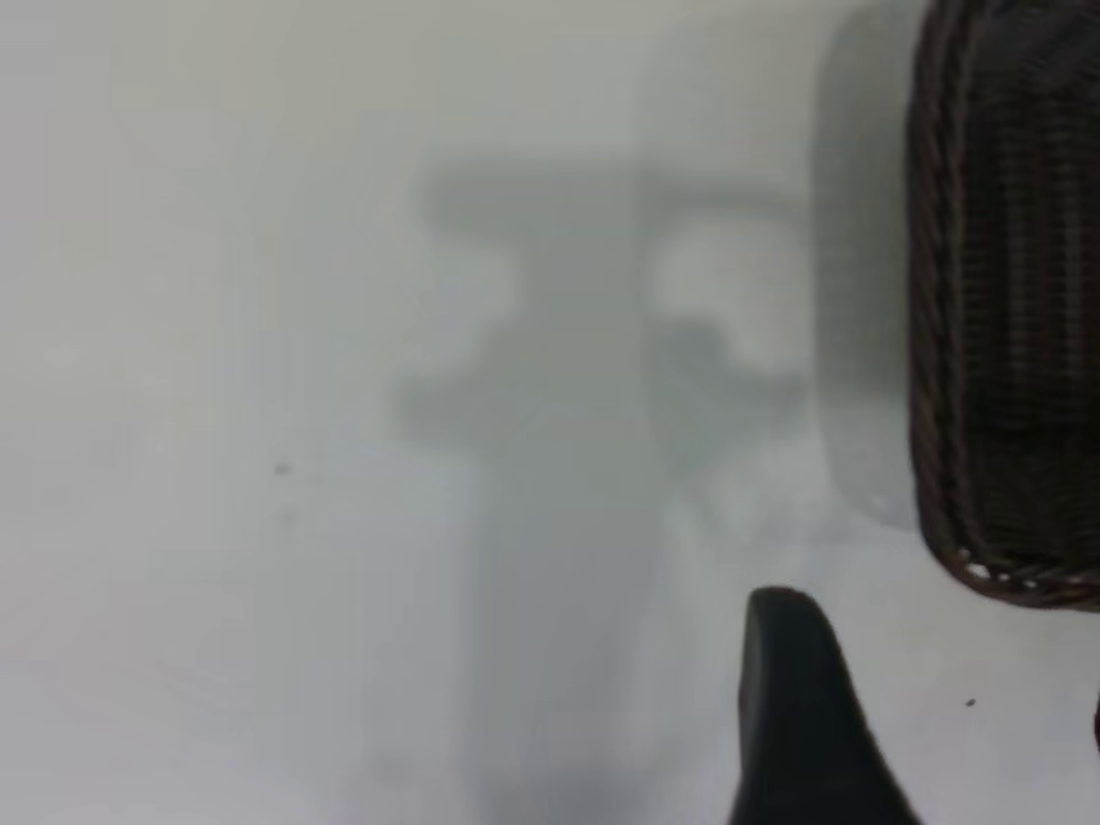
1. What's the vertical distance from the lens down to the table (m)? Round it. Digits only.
0.43
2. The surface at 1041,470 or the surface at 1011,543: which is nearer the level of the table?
surface at 1041,470
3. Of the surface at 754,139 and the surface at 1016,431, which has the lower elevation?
surface at 754,139
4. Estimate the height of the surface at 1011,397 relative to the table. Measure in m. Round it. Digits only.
0.02
